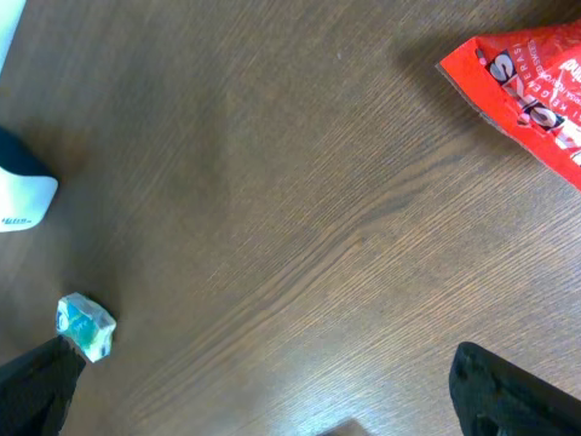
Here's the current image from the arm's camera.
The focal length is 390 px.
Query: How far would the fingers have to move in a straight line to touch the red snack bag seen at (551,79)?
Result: approximately 8.7 inches
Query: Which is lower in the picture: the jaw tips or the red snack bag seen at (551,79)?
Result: the jaw tips
